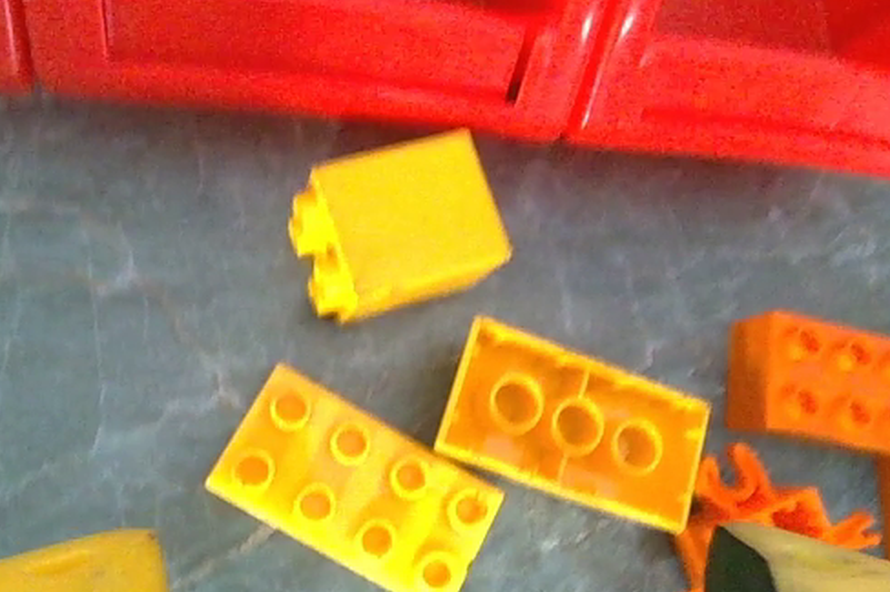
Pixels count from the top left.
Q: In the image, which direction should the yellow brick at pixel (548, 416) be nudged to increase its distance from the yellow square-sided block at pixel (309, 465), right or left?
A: Right.
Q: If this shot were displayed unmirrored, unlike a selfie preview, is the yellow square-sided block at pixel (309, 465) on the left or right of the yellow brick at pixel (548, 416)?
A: Left.
